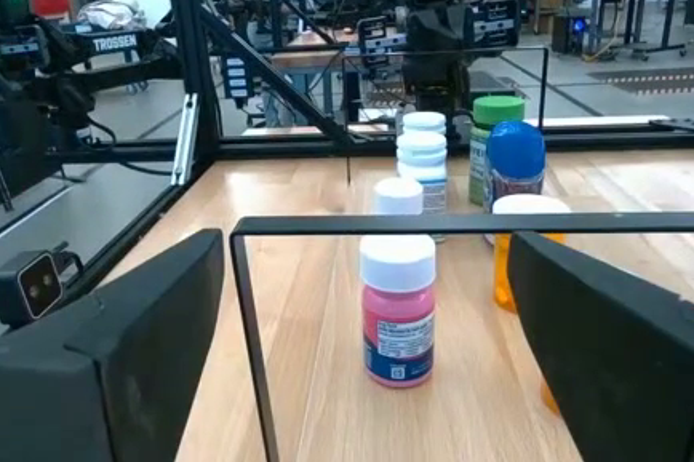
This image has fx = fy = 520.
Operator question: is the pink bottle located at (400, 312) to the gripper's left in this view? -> Nope
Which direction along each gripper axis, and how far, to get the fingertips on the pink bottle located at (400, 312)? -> Right by 0.033 meters, down by 0.103 meters, forward by 0.127 meters
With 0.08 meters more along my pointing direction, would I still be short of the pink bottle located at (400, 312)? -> Yep
